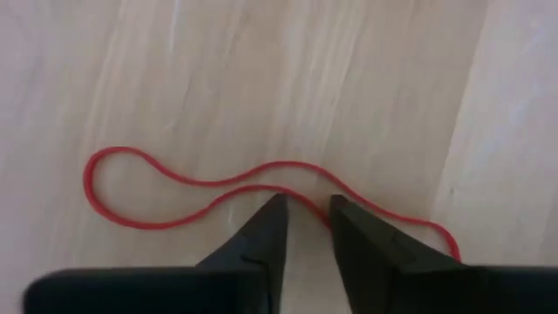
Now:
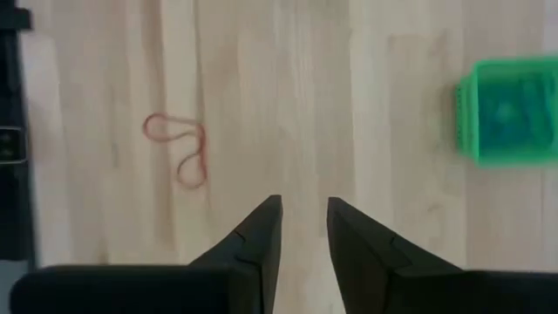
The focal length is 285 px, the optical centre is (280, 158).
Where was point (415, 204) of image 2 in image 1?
out of view
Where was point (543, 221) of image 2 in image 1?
out of view
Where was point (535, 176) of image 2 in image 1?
out of view
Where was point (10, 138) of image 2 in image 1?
out of view
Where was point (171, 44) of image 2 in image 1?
out of view
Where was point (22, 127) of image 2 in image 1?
out of view
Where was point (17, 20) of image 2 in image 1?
out of view
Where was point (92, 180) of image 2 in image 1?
out of view
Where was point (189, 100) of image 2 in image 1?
out of view
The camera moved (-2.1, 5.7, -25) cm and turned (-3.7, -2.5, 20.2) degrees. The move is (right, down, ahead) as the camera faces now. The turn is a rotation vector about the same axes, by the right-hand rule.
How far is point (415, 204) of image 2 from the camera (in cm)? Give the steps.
Same point in image 1: out of view, so can't triangulate
Depth ≈ 36.1 cm
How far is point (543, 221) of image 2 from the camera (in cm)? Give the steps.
Same point in image 1: out of view, so can't triangulate
Depth ≈ 35.9 cm
